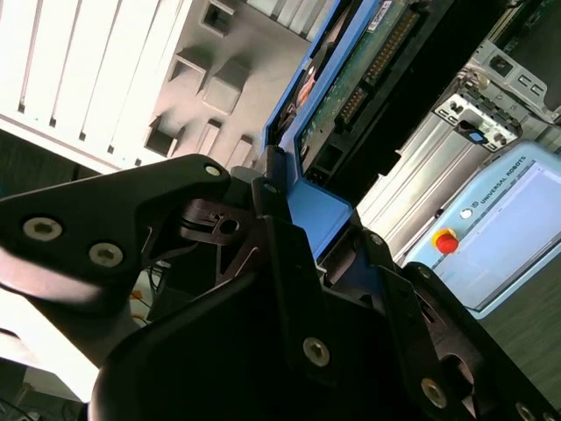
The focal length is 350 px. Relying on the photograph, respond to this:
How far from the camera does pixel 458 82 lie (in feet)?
1.05

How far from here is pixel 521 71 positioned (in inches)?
10.75

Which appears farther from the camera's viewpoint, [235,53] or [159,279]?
[159,279]

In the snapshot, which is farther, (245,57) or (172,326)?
(245,57)

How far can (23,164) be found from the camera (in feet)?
4.49

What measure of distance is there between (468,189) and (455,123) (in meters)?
0.17

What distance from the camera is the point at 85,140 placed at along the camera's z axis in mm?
480

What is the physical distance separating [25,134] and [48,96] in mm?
69

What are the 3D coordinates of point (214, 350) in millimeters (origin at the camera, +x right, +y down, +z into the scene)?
(-12, 27, 65)

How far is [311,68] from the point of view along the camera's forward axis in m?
0.20

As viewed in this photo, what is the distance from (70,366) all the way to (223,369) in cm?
3.0

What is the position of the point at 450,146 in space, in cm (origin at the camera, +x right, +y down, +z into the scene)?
(24.2, -8.7, 48.8)

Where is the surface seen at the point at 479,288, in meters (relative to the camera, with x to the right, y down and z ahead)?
(0.344, 0.138, 0.592)

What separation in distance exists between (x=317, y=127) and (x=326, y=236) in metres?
0.05

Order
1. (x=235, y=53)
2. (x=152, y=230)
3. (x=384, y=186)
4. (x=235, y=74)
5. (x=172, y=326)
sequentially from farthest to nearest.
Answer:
(x=384, y=186) → (x=235, y=53) → (x=235, y=74) → (x=152, y=230) → (x=172, y=326)

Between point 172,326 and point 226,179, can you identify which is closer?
point 172,326

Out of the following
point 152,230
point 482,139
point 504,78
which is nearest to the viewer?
point 152,230

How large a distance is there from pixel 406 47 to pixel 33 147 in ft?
5.20

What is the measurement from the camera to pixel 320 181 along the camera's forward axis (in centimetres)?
13.6

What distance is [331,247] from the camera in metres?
0.14

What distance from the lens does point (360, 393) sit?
70 millimetres

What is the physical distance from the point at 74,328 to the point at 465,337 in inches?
3.92

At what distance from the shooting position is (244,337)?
0.231 ft
